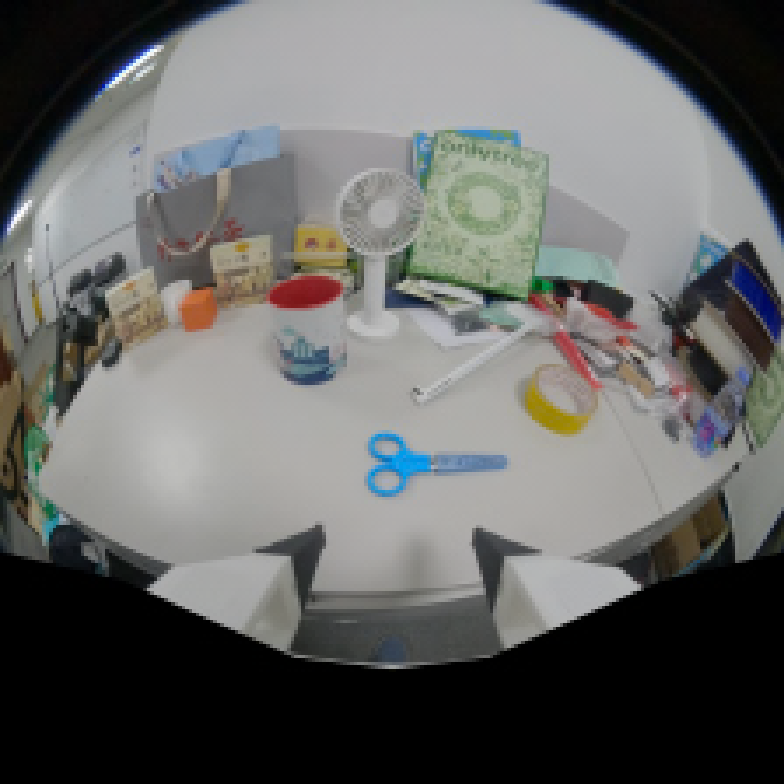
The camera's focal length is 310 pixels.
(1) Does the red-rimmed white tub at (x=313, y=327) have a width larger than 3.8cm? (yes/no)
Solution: yes
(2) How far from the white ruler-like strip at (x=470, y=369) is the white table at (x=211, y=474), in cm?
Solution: 29.1cm
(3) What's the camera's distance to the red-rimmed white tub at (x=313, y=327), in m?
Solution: 0.277m
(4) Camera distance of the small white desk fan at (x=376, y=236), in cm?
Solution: 31.3cm
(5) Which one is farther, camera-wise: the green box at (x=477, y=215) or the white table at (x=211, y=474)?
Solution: the green box
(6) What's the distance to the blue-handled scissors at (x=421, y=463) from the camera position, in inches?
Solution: 10.1in
